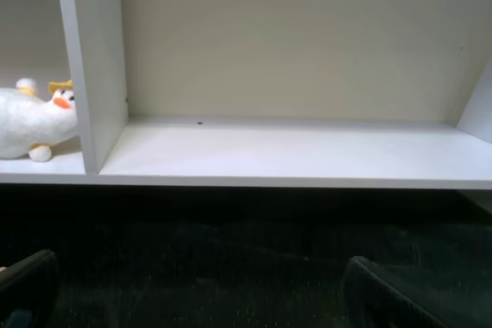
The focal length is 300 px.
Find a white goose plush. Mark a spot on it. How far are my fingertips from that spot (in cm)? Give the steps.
Where the fingertips would meet: pixel (202, 258), depth ≈ 9.9 cm
White goose plush: pixel (22, 123), depth ≈ 32.1 cm
Forward = object depth − fingertip depth = 32.1 − 9.9 = 22.2 cm
Right of the fingertips ≈ -19.4 cm
Down from the fingertips ≈ -7.7 cm
Straight-line distance = √(forward² + right² + down²) = √(22.2² + (-19.4)² + (-7.7)²) = 30.5 cm
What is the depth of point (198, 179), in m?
0.32
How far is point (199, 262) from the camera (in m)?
0.33
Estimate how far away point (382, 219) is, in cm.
41.0
